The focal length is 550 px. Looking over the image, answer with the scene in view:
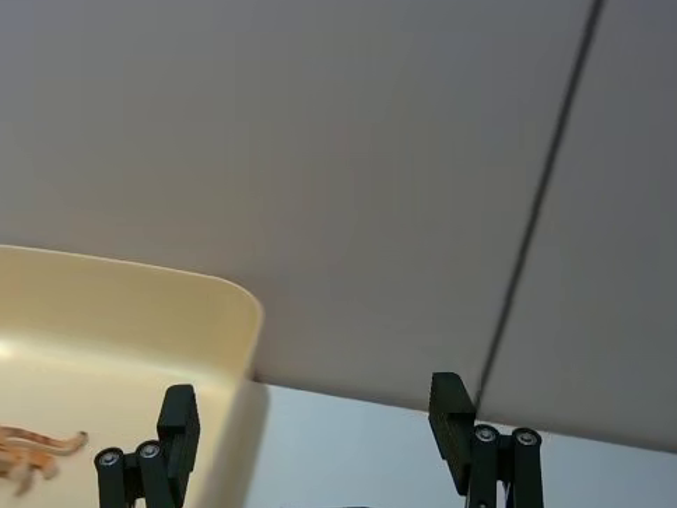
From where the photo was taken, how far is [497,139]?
31.3 centimetres

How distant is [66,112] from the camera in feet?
1.089

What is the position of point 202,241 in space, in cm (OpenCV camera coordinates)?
(-9.1, -0.8, 36.4)

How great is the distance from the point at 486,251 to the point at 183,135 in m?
0.197

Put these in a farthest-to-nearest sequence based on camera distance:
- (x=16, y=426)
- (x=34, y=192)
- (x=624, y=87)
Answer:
(x=34, y=192)
(x=16, y=426)
(x=624, y=87)

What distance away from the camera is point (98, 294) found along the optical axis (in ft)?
1.243

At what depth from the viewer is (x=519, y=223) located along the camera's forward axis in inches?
13.16

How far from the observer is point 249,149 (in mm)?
331

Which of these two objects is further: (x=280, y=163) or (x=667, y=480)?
(x=667, y=480)

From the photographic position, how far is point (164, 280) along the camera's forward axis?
1.218ft

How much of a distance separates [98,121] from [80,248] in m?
0.096

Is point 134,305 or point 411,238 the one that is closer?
point 411,238

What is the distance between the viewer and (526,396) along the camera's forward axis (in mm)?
392

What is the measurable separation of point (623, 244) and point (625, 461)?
0.528 ft

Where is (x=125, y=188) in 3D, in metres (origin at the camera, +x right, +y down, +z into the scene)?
(-0.139, -0.043, 0.352)

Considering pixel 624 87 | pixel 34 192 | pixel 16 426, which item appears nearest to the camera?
pixel 624 87

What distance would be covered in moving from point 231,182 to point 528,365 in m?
0.233

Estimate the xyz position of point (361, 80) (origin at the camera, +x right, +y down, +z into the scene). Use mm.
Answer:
(12, -95, 307)

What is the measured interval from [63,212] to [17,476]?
17.1 cm

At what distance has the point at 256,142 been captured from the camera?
1.079 ft

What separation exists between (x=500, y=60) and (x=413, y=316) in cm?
16.6

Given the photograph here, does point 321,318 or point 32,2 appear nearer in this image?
point 32,2

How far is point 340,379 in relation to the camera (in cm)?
40.6
